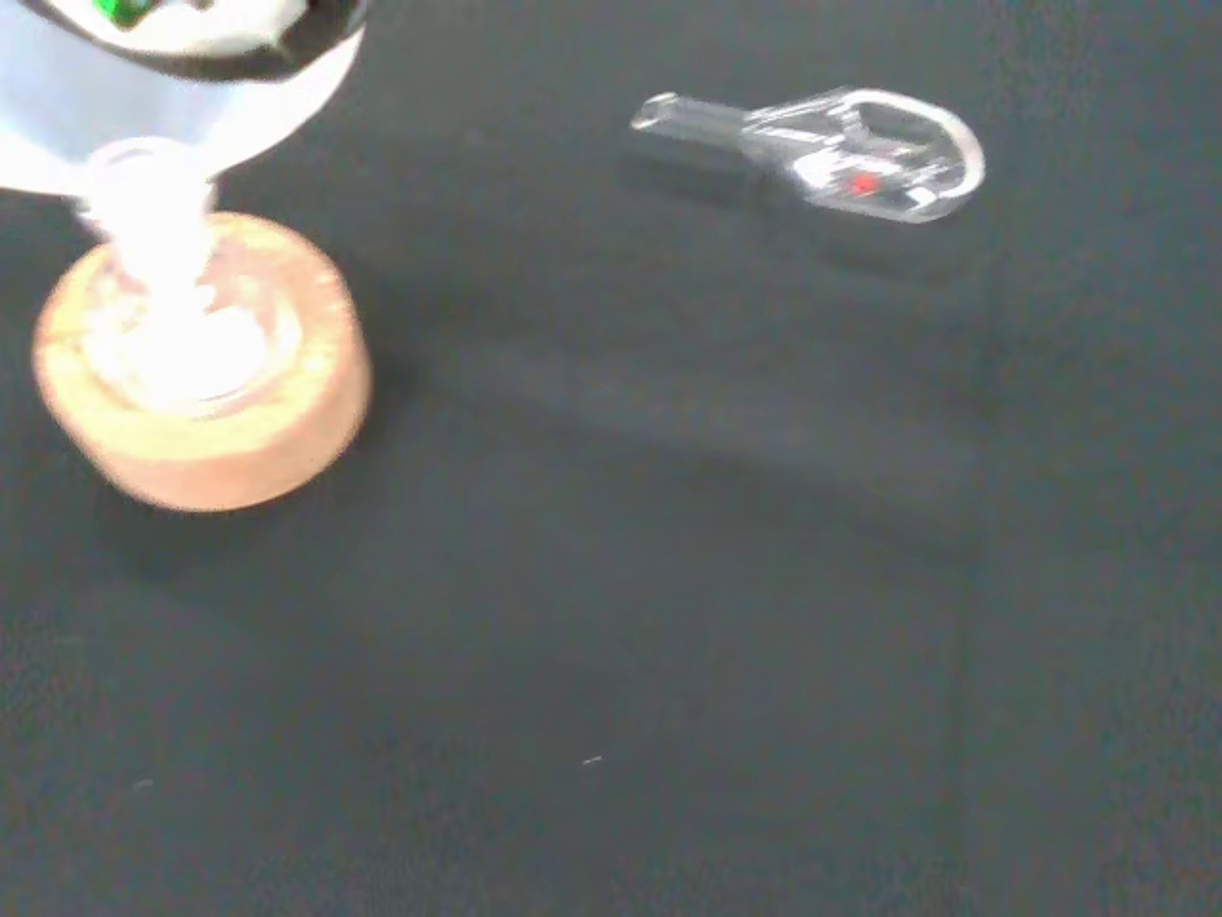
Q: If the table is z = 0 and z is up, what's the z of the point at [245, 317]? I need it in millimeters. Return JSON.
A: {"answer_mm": 40}
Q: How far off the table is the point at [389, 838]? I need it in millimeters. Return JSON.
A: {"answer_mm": 0}
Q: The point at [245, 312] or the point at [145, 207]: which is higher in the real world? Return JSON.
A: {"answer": "point at [145, 207]"}
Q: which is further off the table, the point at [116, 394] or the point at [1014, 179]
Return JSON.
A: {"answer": "point at [116, 394]"}
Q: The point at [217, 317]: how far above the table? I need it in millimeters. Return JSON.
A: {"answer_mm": 43}
